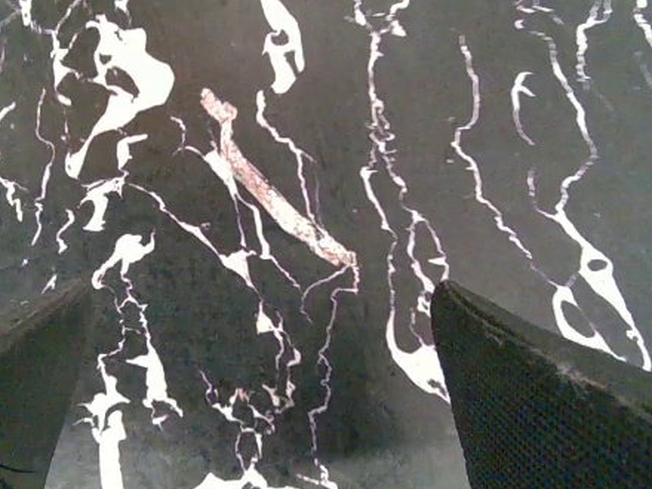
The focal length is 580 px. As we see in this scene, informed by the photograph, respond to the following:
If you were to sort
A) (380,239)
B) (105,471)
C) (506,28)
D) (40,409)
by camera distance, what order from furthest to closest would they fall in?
1. (506,28)
2. (380,239)
3. (105,471)
4. (40,409)

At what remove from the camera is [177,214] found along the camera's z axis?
7.14 inches

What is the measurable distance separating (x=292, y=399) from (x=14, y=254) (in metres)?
0.096

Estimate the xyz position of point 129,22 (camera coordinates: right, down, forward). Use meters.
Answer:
(-0.068, -0.077, 0.193)

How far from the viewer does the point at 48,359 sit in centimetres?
11.5

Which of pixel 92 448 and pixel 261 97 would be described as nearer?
pixel 92 448

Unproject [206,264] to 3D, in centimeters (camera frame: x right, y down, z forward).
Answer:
(-3.7, 0.6, 17.9)

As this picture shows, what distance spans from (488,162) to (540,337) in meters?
0.104

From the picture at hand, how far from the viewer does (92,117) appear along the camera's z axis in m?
0.184

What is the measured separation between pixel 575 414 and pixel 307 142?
128 millimetres

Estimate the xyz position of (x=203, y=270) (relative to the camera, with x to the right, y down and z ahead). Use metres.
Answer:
(-0.038, 0.008, 0.179)

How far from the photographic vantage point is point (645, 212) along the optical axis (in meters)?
0.205

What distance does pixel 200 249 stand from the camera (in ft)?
0.591

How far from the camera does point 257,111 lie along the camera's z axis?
0.193 metres

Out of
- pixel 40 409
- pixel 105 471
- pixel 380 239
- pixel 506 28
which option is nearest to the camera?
pixel 40 409

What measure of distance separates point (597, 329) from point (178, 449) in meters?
0.135

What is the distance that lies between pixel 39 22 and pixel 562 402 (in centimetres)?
19.4

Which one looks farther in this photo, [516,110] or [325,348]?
[516,110]

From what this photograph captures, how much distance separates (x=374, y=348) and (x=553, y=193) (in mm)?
81

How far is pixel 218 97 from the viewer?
192 mm

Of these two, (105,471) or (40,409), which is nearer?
(40,409)

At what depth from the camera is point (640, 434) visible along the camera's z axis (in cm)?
7.2

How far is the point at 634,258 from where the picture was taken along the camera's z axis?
20.1 cm
